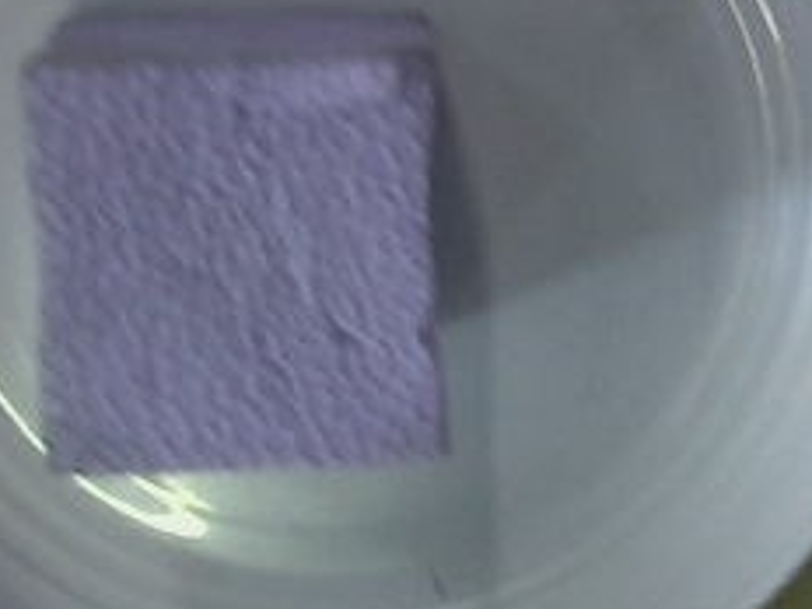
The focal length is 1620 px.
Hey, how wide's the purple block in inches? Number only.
2

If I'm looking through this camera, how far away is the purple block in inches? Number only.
9

